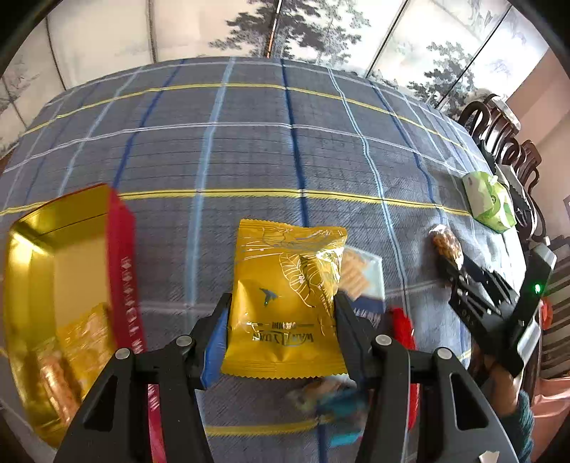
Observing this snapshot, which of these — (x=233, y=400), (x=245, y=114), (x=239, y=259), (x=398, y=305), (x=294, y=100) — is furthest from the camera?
(x=294, y=100)

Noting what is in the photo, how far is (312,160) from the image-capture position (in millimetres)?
240

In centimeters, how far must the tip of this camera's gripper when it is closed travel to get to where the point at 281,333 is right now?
3.0

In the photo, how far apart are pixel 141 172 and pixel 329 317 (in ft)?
0.75

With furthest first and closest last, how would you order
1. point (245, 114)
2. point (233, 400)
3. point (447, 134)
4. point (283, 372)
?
point (447, 134) → point (245, 114) → point (233, 400) → point (283, 372)

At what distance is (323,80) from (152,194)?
0.36m

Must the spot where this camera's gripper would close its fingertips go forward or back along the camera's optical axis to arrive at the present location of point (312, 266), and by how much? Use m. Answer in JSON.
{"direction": "back", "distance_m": 0.021}

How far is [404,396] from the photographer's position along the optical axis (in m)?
0.04

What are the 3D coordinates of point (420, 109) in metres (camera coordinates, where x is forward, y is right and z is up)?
(0.401, 0.346, 0.336)

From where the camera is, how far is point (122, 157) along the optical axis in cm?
19.6

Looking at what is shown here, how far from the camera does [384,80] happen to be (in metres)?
0.78

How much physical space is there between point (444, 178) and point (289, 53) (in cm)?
77.4

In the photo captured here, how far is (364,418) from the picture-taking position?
12.5 centimetres

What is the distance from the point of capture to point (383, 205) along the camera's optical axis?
0.783ft

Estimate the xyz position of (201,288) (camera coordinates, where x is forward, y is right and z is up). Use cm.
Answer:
(16.8, -6.8, -3.8)

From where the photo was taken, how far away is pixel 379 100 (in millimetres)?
352

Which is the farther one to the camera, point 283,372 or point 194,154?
point 194,154

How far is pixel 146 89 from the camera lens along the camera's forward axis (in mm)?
250

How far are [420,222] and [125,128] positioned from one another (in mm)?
414

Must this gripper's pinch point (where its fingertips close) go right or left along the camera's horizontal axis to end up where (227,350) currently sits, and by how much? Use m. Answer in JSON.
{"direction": "left", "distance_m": 0.028}

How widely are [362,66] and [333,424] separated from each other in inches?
46.50

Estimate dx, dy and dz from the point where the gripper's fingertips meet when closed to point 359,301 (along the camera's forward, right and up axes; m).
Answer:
(0.026, 0.058, -0.011)

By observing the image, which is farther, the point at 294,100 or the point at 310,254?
the point at 294,100

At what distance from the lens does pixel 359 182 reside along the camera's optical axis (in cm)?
24.3

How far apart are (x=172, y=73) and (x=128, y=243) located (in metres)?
0.35

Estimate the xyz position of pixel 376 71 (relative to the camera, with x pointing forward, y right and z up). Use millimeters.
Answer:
(748, 442, 819)

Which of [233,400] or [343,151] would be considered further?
[343,151]
